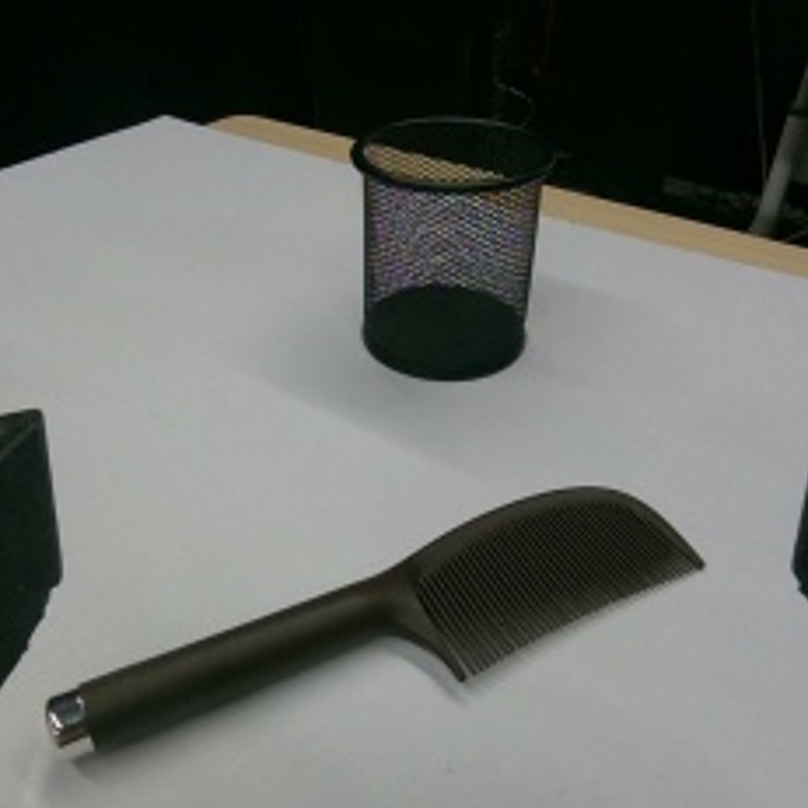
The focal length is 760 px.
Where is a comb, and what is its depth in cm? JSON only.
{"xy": [564, 554], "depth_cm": 26.4}
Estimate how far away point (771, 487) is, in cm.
29.8
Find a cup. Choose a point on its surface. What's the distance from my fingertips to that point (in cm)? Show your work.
Where the fingertips would meet: pixel (415, 431), depth ≈ 11.2 cm
Cup: pixel (431, 316), depth ≈ 34.3 cm
Forward = object depth − fingertip depth = 34.3 − 11.2 = 23.1 cm
Right of the fingertips ≈ 2.6 cm
Down from the fingertips ≈ -3.8 cm
Straight-line distance = √(forward² + right² + down²) = √(23.1² + 2.6² + (-3.8)²) = 23.6 cm
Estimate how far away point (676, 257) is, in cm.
46.1
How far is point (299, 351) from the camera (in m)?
0.383
